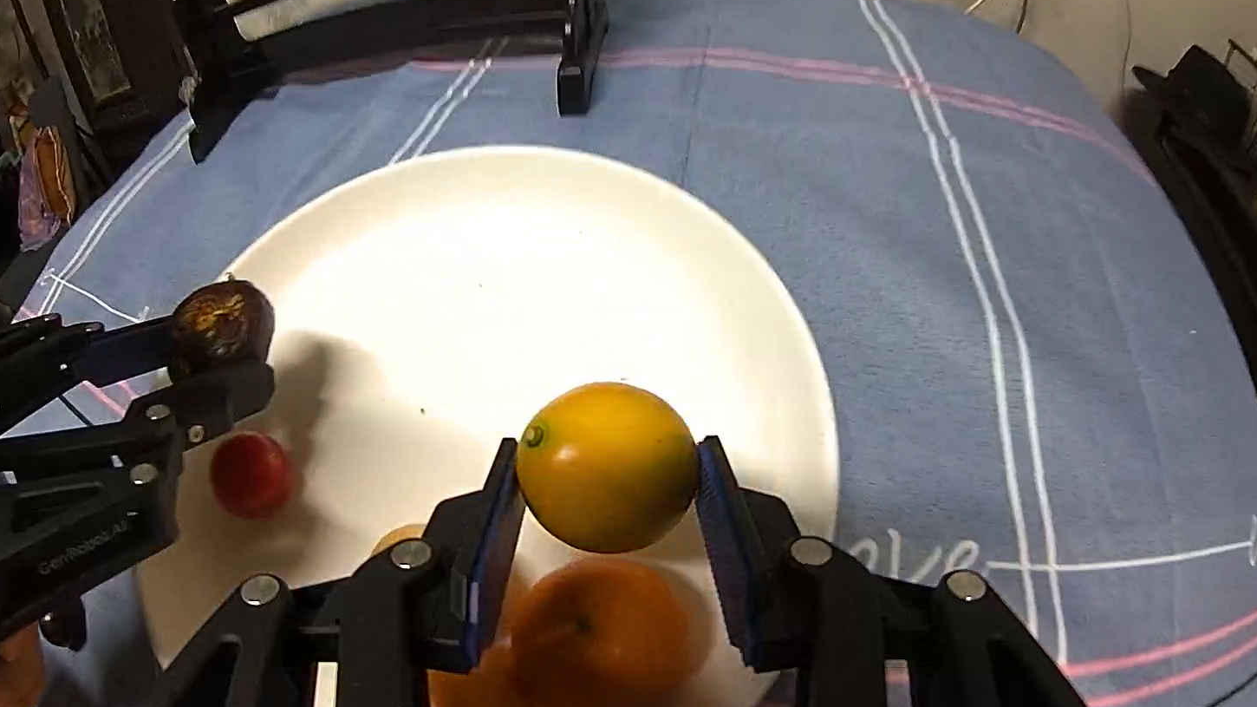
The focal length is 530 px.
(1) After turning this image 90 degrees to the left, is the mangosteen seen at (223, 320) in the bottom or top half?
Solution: Bottom.
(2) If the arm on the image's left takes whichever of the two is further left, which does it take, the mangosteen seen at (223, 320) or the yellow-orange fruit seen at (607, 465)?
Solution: The mangosteen.
